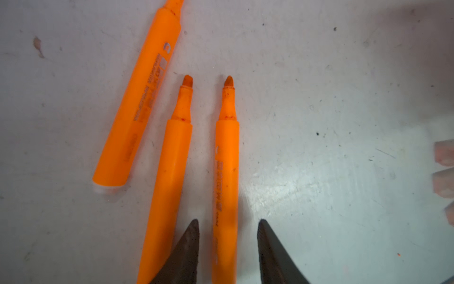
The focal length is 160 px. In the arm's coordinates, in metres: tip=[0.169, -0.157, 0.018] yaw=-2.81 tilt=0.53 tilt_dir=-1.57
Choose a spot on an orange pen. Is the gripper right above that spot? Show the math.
Orange pen: pixel (227, 125)
Where the gripper would land: (227, 231)
Gap right in the image ≈ 0.001 m
Gap up in the image ≈ 0.058 m
Image right, in the arm's axes = (cos(yaw), sin(yaw)) = (cos(-2.81), sin(-2.81)) = (-0.946, -0.326)
Image up, in the arm's axes = (-sin(yaw), cos(yaw)) = (0.326, -0.946)
Move = gap right × image right + gap up × image up = 0.001 × (-0.946, -0.326) + 0.058 × (0.326, -0.946) = (0.018, -0.055) m
Goal = tip + move = (0.169, -0.157) + (0.018, -0.055) = (0.187, -0.212) m
Distance to move = √(0.018² + (-0.055)²) = 0.058 m
Lined up (within 0.02 m)? 0.058 ≥ 0.02, so no
